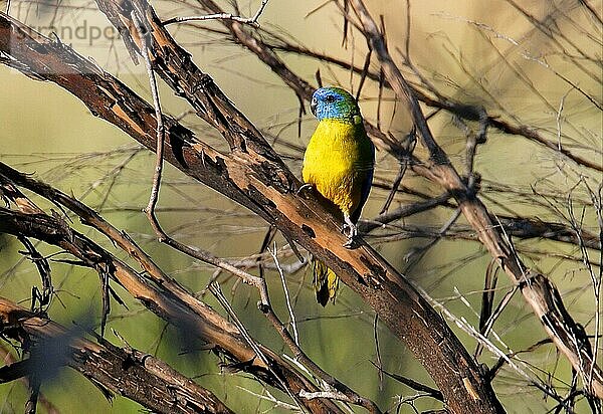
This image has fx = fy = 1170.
Operator: Need depth of the thin twig at [159, 127] from the camera. Give it in mm. Tell me briefly.
Robot: Depth: 984 mm.
